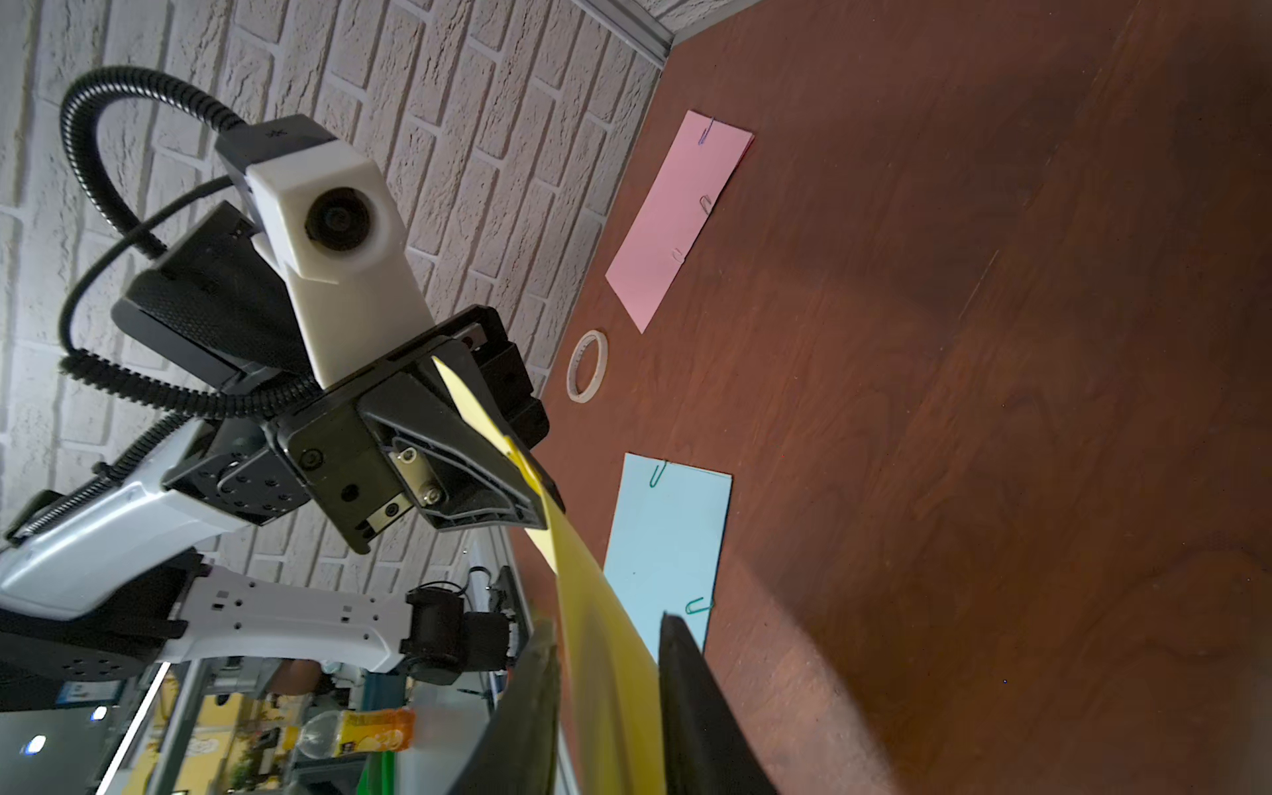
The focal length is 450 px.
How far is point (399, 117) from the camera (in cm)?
59.3
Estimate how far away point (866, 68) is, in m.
0.320
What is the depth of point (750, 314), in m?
0.360
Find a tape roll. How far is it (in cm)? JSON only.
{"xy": [593, 335], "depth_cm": 58.6}
